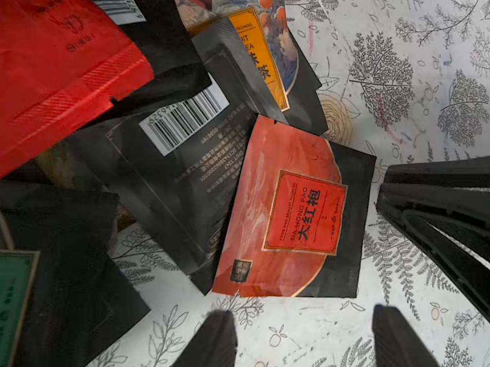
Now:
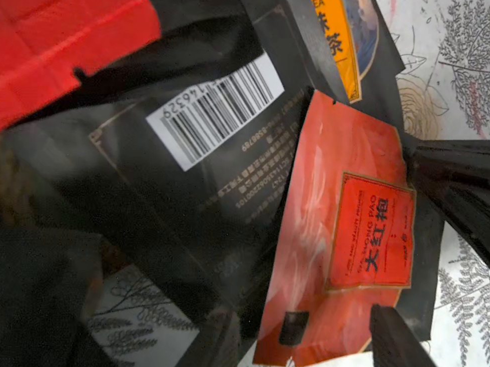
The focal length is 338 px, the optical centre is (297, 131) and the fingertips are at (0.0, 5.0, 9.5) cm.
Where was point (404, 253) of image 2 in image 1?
[332, 230]
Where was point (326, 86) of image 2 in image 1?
[261, 100]
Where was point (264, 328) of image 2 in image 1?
[220, 270]
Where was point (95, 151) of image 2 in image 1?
[109, 143]
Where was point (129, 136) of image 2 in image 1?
[128, 134]
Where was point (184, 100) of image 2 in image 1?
[162, 112]
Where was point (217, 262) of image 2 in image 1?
[189, 218]
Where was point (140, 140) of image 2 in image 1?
[135, 137]
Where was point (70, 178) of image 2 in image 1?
[94, 160]
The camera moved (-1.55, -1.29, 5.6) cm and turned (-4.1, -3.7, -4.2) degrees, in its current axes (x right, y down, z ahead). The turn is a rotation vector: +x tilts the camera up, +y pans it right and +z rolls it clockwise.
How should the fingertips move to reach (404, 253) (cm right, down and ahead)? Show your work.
Match in image 1: (332, 230)
Lens distortion: small
With the camera's turn undone = (332, 230) rotated by (4.1, 3.7, 4.2) degrees = (347, 208)
Disparity in x = 347 − 404 = -57 px
Pixels from centre = 347 − 297 = 50 px
Depth = (focal length × move right − pixels from centre × move ahead) ÷ disparity = (338 × (-1.55) − 50 × 5.6) ÷ (-57) = (-523.9 − 280) ÷ (-57) = -803.9 ÷ (-57) = 14.1 cm
Right of the camera ≈ 4.4 cm
Down from the camera ≈ 4.8 cm
From the fingertips = (right, down, depth) − fingertips = (4.4, 4.8, 14.1) − (0.0, 5.0, 9.5) = (4.4, -0.2, 4.6) cm
Is that point where the fingertips would close? no
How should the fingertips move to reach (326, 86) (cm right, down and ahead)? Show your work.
Match in image 1: (261, 100)
Lens distortion: small
With the camera's turn undone = (261, 100) rotated by (4.1, 3.7, 4.2) degrees = (286, 74)
Disparity in x = 286 − 326 = -40 px
Pixels from centre = 286 − 297 = -11 px
Depth = (focal length × move right − pixels from centre × move ahead) ÷ disparity = (338 × (-1.55) − (-11) × 5.6) ÷ (-40) = (-523.9 − (-61.6)) ÷ (-40) = -462.3 ÷ (-40) = 11.6 cm
Right of the camera = (x − centre x) × depth ÷ focal length = (326 − 297) × 11.6 ÷ 338 = 1.0 cm
Down from the camera = (y − centre y) × depth ÷ focal length = (86 − 131) × 11.6 ÷ 338 = -1.5 cm
From the fingertips = (right, down, depth) − fingertips = (1.0, -1.5, 11.6) − (0.0, 5.0, 9.5) = (1.0, -6.5, 2.1) cm
Is that point where the fingertips would close? no
